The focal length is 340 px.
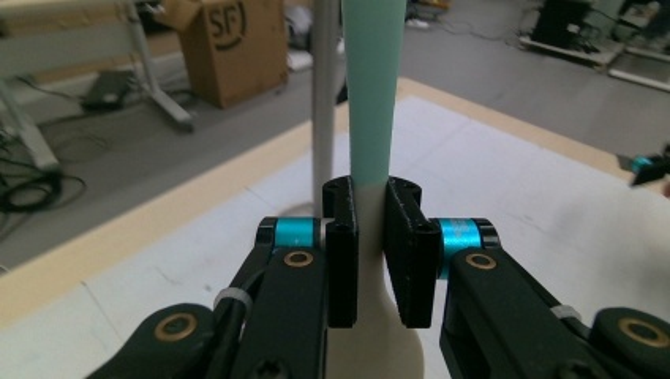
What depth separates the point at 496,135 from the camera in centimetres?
58.7

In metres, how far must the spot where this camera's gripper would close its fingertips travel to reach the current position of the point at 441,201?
0.366

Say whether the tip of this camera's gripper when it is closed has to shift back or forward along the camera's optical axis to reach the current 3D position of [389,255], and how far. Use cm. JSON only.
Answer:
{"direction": "back", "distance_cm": 2.1}

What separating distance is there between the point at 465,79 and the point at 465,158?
2118 millimetres

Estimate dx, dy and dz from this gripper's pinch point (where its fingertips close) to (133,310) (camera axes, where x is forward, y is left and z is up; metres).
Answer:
(0.203, 0.197, -0.105)

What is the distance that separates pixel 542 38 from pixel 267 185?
10.550 feet

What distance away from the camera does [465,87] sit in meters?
2.301

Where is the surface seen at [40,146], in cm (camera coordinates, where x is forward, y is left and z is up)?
(144.9, 125.7, 18.6)

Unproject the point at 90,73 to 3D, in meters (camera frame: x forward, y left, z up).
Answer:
(2.161, 1.554, 0.739)

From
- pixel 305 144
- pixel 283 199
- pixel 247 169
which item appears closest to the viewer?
pixel 283 199

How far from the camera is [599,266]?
38.4 centimetres

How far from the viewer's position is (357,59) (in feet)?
0.261

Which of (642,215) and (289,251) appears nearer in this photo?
(289,251)

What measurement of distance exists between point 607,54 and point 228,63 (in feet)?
9.760

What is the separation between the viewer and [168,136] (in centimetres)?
168.4

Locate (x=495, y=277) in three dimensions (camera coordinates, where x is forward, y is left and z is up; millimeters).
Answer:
(65, -30, -17)

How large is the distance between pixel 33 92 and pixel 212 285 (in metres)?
2.361

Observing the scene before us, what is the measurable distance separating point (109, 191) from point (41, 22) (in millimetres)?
806

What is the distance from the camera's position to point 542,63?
271.5 centimetres

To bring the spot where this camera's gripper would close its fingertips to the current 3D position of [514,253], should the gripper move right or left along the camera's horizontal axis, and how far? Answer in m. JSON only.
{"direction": "right", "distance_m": 0.196}

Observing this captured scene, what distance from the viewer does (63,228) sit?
120.9 cm

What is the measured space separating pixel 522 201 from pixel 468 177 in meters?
0.076

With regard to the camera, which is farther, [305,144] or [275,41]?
[275,41]

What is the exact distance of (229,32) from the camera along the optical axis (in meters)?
1.708

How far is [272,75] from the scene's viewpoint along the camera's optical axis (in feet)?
6.831

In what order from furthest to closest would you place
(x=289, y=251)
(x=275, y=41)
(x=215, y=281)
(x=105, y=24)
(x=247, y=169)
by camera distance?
(x=275, y=41) → (x=105, y=24) → (x=247, y=169) → (x=215, y=281) → (x=289, y=251)

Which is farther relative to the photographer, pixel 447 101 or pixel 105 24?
pixel 105 24
